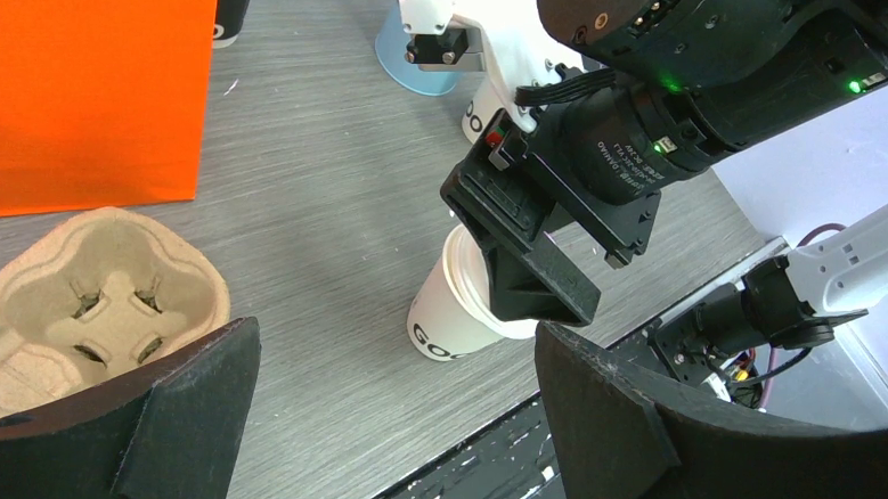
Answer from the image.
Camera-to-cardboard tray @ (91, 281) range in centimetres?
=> ~29.0 cm
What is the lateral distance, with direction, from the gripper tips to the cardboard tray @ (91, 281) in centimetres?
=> left: 18.3 cm
